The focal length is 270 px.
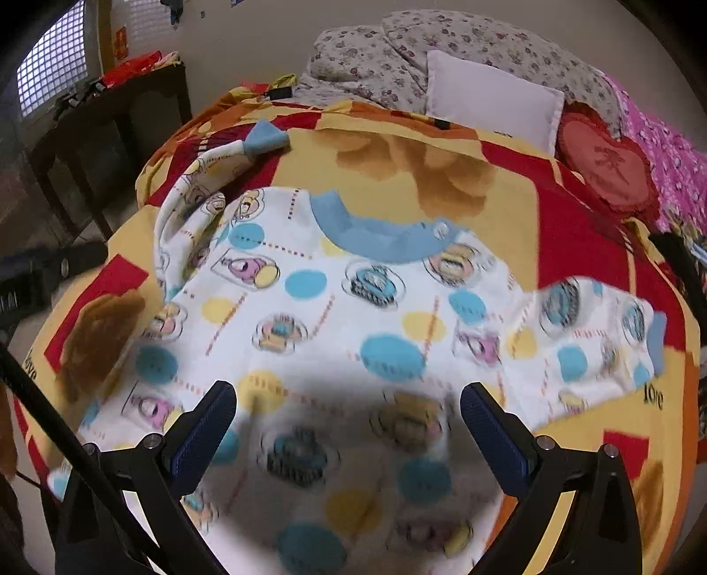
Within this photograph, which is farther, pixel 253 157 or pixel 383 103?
pixel 383 103

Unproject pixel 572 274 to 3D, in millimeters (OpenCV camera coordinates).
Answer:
(193, -26, 173)

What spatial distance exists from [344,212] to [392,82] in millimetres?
693

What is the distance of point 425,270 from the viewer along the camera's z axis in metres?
0.188

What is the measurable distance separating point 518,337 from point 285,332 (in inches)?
6.15

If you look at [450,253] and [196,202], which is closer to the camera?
[450,253]

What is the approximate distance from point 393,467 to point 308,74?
1.026 meters

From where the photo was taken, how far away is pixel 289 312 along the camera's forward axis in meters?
0.171

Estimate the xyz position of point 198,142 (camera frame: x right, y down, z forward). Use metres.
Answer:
(-0.199, -0.215, 0.271)

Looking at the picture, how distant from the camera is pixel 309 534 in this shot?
96 mm

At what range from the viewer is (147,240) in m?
0.234

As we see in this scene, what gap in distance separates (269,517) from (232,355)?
0.321ft

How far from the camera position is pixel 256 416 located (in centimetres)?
13.4

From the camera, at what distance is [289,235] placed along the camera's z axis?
0.662 ft

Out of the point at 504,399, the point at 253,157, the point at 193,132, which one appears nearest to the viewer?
the point at 504,399

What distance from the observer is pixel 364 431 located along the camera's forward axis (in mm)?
129

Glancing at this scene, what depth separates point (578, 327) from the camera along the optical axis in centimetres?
14.3

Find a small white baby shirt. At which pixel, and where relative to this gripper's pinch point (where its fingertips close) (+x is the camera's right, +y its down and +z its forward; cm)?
[353, 319], offset (0.2, -2.8, 3.8)
